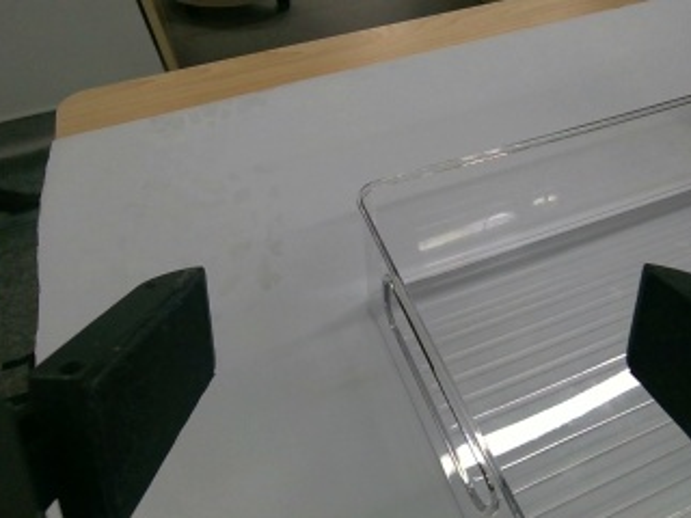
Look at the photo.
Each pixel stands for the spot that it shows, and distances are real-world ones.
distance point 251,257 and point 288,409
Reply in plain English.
roughly 9.3 cm
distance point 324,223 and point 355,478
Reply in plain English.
roughly 14.4 cm
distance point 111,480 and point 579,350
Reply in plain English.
roughly 21.5 cm
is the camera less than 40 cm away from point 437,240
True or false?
true
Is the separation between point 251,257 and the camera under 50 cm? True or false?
true
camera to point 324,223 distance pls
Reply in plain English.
The depth is 28.4 cm.
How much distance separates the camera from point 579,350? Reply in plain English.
I'd estimate 22.2 cm.
